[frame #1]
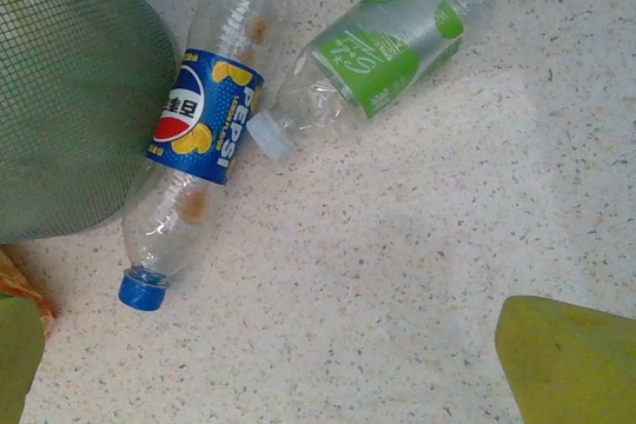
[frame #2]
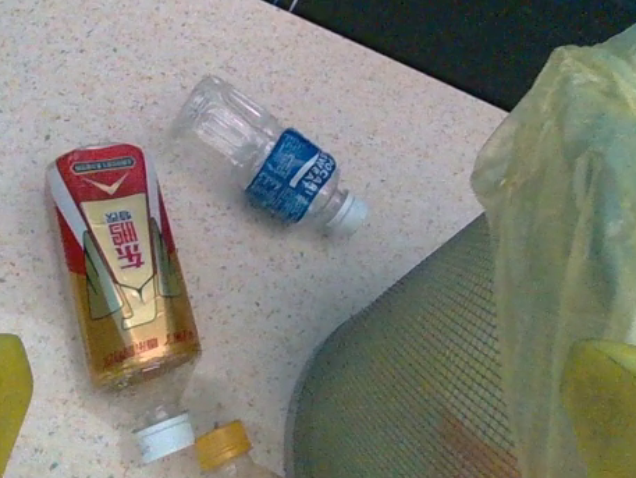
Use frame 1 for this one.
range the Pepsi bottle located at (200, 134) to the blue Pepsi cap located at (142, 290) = 0.108 m
